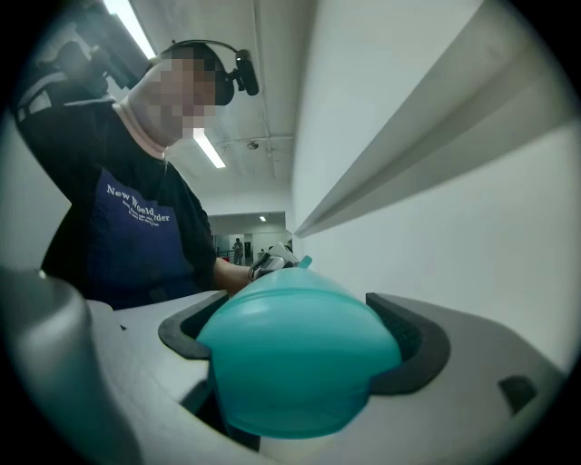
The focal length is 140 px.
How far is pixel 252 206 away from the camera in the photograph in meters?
3.546

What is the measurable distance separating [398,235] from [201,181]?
187.43 inches

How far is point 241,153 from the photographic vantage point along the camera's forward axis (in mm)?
2708

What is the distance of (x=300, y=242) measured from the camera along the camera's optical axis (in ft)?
10.585

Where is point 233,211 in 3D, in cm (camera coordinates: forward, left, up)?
(351.3, 166.6, 47.6)

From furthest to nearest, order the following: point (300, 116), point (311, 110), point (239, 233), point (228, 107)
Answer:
1. point (239, 233)
2. point (228, 107)
3. point (300, 116)
4. point (311, 110)

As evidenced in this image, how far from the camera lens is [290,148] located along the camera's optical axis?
8.433 feet

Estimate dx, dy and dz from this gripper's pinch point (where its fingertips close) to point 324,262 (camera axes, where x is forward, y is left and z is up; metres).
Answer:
(1.359, -0.328, -0.324)

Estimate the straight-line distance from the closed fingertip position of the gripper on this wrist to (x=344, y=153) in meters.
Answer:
0.584

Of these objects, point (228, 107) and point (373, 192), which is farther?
point (228, 107)

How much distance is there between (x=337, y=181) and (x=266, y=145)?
2.617 meters

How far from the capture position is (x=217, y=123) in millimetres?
1773

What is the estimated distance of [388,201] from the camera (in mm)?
499

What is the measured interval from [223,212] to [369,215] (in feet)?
12.177

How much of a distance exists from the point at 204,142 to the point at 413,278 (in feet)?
8.876

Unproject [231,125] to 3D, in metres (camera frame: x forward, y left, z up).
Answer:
(1.958, 1.118, 1.817)

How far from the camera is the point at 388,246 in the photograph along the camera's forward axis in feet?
1.692

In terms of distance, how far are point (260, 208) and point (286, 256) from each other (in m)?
3.431

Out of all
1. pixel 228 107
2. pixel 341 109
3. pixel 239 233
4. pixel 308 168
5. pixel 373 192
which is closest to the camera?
pixel 341 109

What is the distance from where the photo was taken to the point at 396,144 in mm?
337

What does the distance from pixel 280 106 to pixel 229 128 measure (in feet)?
3.265

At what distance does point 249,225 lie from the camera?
618.8cm

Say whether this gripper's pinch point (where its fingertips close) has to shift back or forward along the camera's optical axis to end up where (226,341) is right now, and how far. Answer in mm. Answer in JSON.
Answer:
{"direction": "back", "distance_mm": 58}

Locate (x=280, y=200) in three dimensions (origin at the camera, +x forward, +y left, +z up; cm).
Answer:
(360.0, 38.3, 76.0)

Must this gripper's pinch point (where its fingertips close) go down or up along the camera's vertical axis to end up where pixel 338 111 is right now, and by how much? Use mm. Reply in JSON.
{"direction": "up", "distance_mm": 586}

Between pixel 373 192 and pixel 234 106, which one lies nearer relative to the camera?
pixel 373 192

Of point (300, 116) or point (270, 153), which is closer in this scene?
point (300, 116)
